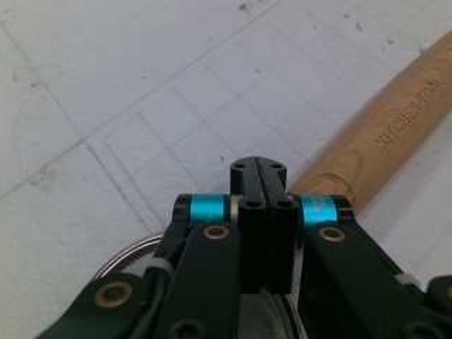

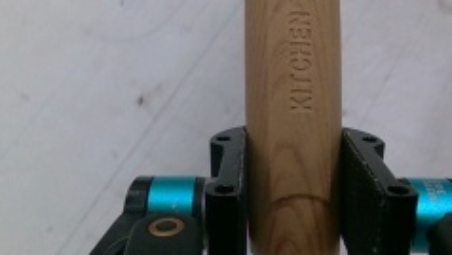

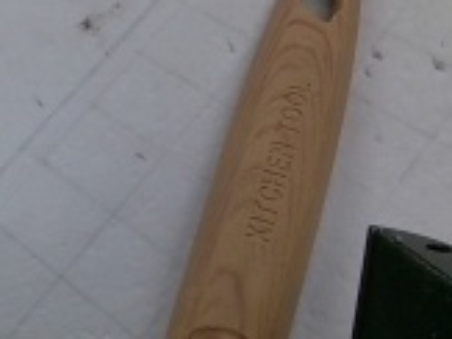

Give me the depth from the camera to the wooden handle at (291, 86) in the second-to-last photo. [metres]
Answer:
0.09
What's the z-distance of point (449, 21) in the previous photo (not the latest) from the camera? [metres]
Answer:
0.18
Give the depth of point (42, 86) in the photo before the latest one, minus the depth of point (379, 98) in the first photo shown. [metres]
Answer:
0.08
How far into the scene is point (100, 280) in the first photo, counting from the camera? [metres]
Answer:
0.06
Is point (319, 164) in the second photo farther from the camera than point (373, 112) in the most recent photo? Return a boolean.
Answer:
False
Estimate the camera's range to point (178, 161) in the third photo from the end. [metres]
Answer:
0.13
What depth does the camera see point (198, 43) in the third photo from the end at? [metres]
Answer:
0.15
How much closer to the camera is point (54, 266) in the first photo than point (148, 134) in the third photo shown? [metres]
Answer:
0.04
